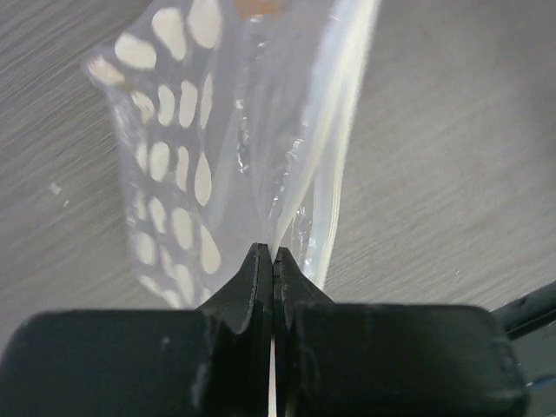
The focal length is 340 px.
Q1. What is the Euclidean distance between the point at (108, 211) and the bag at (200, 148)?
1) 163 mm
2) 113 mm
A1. 2) 113 mm

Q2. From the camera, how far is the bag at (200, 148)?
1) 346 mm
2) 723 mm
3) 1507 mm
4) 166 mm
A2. 1) 346 mm

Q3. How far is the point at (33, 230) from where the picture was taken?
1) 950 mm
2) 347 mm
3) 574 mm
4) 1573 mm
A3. 2) 347 mm

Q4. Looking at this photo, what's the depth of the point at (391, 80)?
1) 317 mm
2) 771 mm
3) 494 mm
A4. 1) 317 mm

